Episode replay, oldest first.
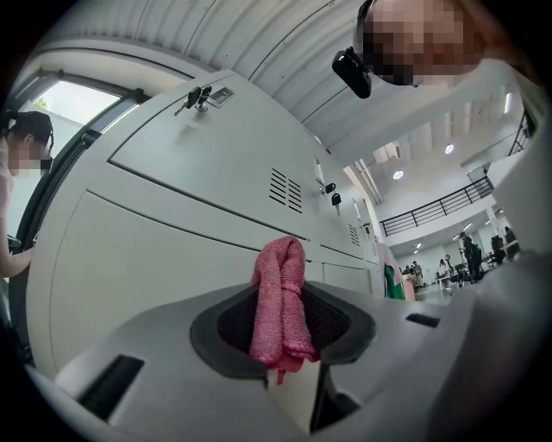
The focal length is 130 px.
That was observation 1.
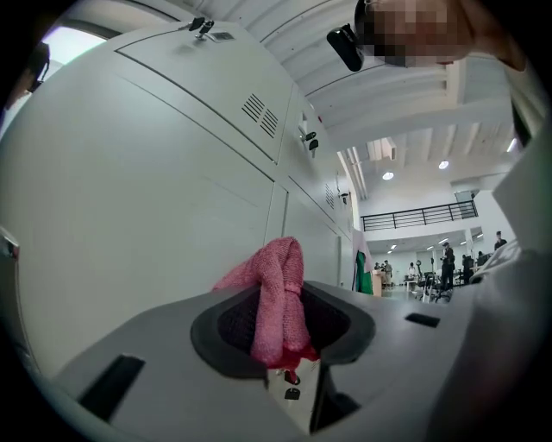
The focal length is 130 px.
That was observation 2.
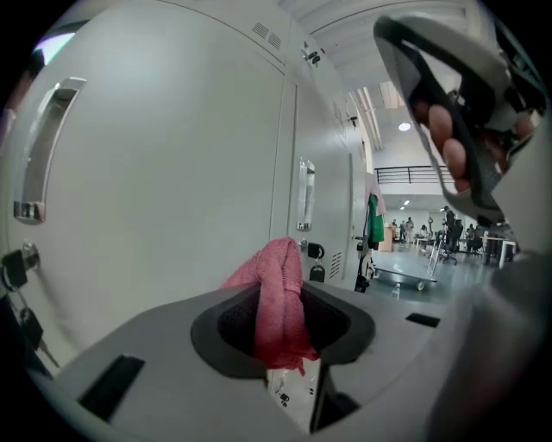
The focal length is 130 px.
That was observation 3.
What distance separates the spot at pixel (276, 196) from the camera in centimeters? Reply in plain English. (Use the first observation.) The photo places the spot at pixel (276, 196) at a depth of 18.3 centimeters.
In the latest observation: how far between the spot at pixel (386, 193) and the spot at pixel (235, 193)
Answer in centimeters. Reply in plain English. The direct distance between the spot at pixel (386, 193) and the spot at pixel (235, 193) works out to 697.4 centimeters.
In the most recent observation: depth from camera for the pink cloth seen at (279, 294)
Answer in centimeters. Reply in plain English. The depth of the pink cloth seen at (279, 294) is 9.2 centimeters.
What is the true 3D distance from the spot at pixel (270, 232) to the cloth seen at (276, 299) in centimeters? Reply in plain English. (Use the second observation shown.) The vector from the spot at pixel (270, 232) to the cloth seen at (276, 299) has a length of 8.6 centimeters.
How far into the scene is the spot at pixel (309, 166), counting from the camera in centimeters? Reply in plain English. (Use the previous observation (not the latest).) The photo places the spot at pixel (309, 166) at a depth of 28.4 centimeters.
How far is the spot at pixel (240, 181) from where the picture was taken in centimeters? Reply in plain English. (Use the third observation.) From the lens, the spot at pixel (240, 181) is about 12.0 centimeters away.
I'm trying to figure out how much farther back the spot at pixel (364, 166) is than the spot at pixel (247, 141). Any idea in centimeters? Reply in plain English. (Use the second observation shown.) The depth gap between the spot at pixel (247, 141) and the farther spot at pixel (364, 166) is 429.0 centimeters.
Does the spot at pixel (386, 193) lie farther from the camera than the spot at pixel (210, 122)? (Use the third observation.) Yep.
